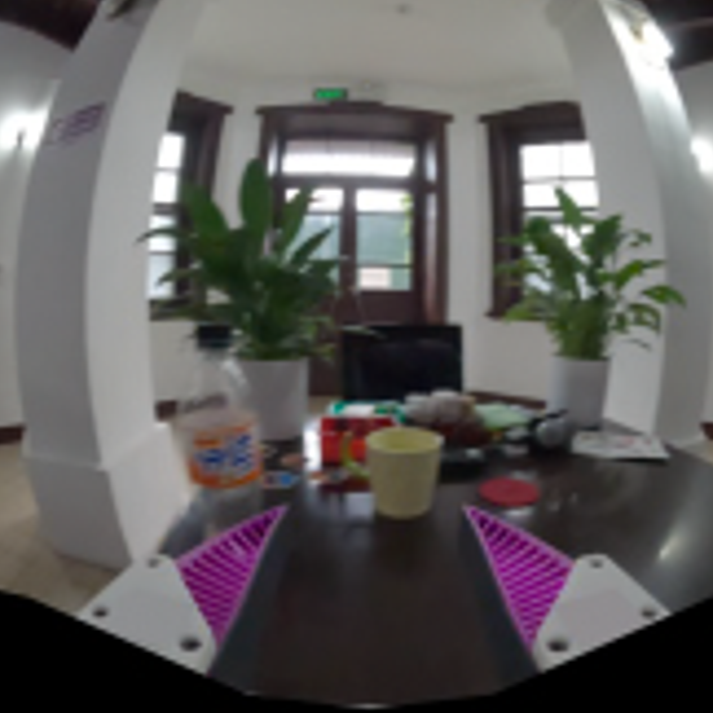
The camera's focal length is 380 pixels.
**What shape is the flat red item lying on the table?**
The flat red item is round, like a disc.

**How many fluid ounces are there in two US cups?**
Two US cups hold 16 US fluid ounces.

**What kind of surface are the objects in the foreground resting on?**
A dark, shiny tabletop

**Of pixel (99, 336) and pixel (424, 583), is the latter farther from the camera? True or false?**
False

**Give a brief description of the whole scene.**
A gripper with purple ribbed fingers reaches over a table holding a cup, a bottle and an assortment of other items. Two leafy potted plants and a black screen stand farther back. Behind them are white walls with dark-framed windows and a glazed door.

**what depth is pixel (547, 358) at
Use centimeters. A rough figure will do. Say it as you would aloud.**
Three hundred thirty-two centimetres

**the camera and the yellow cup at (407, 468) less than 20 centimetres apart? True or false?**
False

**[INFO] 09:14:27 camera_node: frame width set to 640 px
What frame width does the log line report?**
The log line reports a frame width of 640 px.

